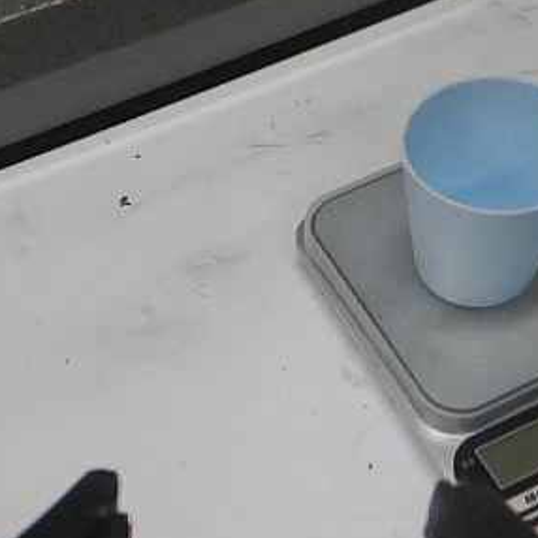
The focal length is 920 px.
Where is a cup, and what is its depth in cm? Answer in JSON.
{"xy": [499, 153], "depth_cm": 41.2}
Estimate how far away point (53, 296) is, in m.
0.493
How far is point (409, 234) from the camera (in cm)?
45.4
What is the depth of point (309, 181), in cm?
52.9
